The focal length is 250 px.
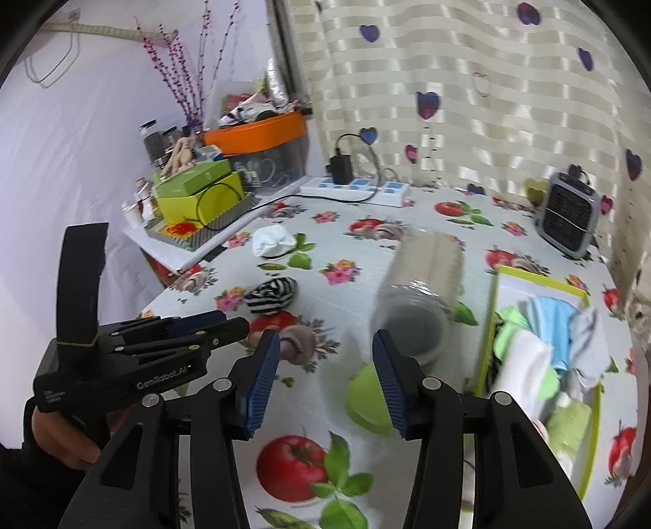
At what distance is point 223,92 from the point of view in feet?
1.728

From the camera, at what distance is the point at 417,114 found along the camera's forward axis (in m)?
0.436

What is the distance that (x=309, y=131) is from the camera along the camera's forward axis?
645 mm

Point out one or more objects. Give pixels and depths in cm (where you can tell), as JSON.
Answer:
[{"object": "small grey fan", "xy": [568, 218]}, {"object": "clear jar", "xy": [423, 293]}, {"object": "black-and-white striped sock ball", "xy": [271, 294], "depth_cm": 30.6}, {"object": "green lid", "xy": [366, 401], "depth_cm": 15.6}, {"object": "lime-green tray", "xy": [486, 338]}, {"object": "white sock ball", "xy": [271, 241], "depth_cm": 37.9}]

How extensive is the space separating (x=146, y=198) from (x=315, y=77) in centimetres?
67.9

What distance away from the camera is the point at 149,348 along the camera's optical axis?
4.98 inches

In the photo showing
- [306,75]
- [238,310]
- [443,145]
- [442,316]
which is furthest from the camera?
[306,75]

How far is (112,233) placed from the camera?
79.6 cm

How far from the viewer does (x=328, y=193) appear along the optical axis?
558 millimetres

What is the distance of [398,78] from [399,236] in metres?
0.358

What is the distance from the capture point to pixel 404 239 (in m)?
0.302

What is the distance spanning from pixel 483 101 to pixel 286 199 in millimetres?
513

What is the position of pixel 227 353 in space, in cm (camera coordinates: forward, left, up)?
(27.8, 11.7, -9.8)

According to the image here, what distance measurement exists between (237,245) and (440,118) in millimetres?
498

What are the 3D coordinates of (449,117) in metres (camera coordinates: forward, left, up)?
(0.392, -0.258, 0.319)

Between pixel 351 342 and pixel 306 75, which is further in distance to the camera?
pixel 306 75

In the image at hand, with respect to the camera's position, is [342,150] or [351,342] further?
[342,150]

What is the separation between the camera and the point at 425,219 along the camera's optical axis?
1.425ft
